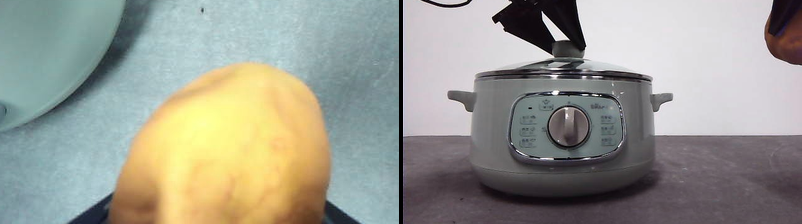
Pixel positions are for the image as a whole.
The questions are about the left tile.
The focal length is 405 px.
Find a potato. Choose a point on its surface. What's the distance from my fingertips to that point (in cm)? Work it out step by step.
Where the fingertips would meet: pixel (213, 199), depth ≈ 13.4 cm
Potato: pixel (221, 186), depth ≈ 8.6 cm
Forward = object depth - fingertip depth = 8.6 - 13.4 = -4.8 cm
Right of the fingertips ≈ 0.2 cm
Down from the fingertips ≈ -1.2 cm
Distance = √(forward² + right² + down²) = √((-4.8)² + 0.2² + (-1.2)²) = 5.0 cm
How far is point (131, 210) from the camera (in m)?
0.093
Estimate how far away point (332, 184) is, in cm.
29.0
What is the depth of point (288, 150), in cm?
9.3
